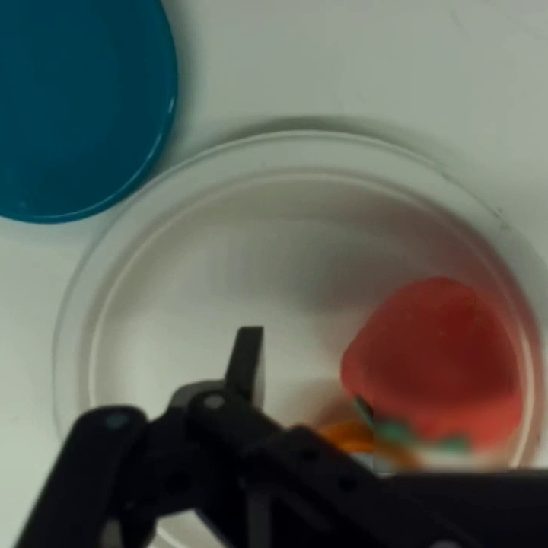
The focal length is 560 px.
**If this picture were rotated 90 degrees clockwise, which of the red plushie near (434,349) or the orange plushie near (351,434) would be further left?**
the orange plushie

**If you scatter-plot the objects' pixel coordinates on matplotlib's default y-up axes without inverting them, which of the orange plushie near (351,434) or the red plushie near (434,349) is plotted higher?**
the orange plushie

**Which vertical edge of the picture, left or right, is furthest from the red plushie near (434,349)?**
left

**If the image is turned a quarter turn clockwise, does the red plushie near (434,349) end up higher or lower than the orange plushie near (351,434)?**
lower

